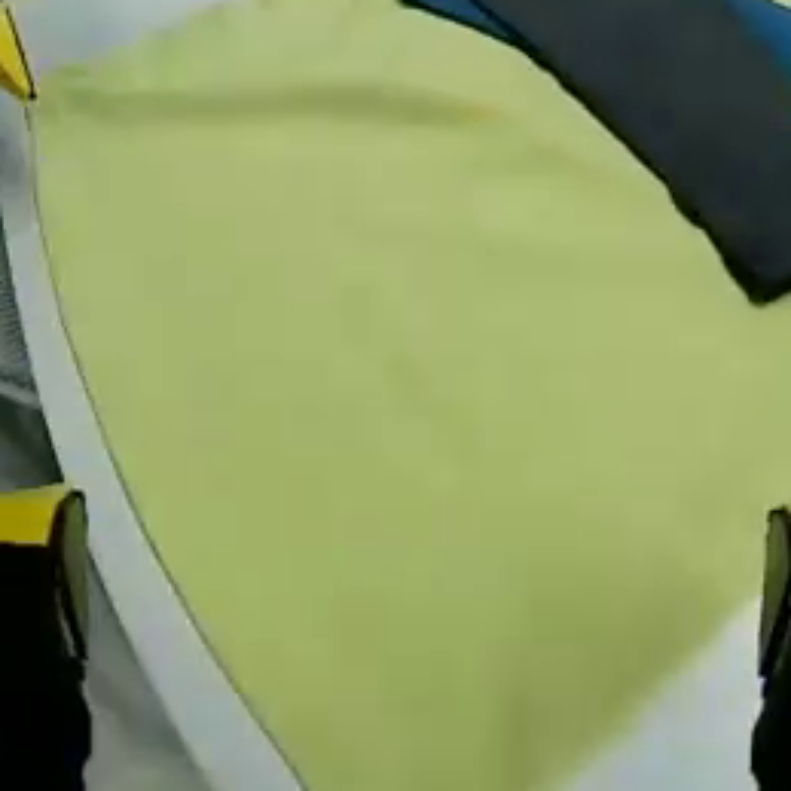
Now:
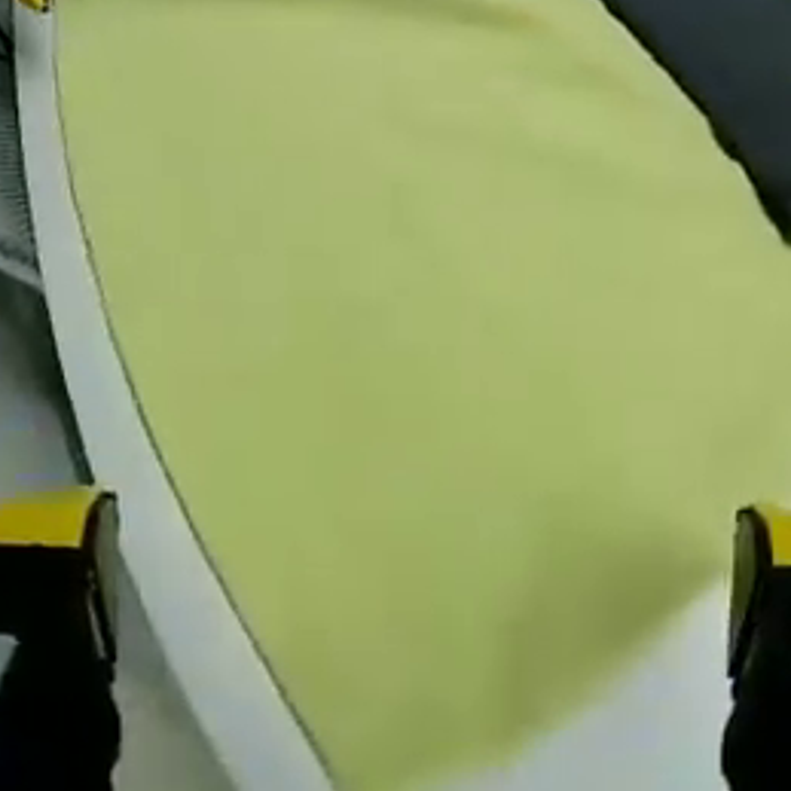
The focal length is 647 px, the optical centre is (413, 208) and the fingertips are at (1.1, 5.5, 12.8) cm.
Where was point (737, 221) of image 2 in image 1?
[703, 287]
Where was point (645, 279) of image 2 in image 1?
[613, 358]
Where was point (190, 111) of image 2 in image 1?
[164, 231]
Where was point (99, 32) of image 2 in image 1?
[76, 153]
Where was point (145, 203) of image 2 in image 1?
[128, 323]
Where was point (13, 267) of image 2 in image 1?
[13, 391]
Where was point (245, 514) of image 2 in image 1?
[245, 614]
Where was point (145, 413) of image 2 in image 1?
[143, 521]
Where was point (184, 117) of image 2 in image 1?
[159, 238]
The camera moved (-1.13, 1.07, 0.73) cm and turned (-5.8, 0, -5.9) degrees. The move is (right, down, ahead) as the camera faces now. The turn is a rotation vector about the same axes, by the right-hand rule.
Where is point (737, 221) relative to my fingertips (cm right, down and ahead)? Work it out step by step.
Same point in image 1: (703, 287)
Lens distortion: too large to triangulate
Estimated depth ≈ 17.7 cm
Right of the camera ≈ 9.7 cm
Down from the camera ≈ 0.4 cm
Offset = (right, down, depth) - fingertips = (9.7, 0.4, 17.7) - (1.1, 5.5, 12.8) = (8.6, -5.1, 4.9) cm
Between the fingers? no
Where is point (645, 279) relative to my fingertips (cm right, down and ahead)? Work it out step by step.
Same point in image 1: (613, 358)
Lens distortion: small
With the camera's turn undone = (613, 358) rotated by (5.8, 0, 5.9) degrees = (596, 310)
Parallax in x = 596 - 645 = -49 px
Pixels from centre = 596 - 413 = 183 px
Depth = (focal length × move right - pixels from centre × move ahead) / parallax = (647 × (-1.13) - 183 × 0.73) / (-49) = (-731.11 - 133.59) / (-49) = -864.7 / (-49) = 17.6 cm
Right of the camera ≈ 6.7 cm
Down from the camera ≈ 2.0 cm
Offset = (right, down, depth) - fingertips = (6.7, 2.0, 17.6) - (1.1, 5.5, 12.8) = (5.6, -3.5, 4.8) cm
Between the fingers? no
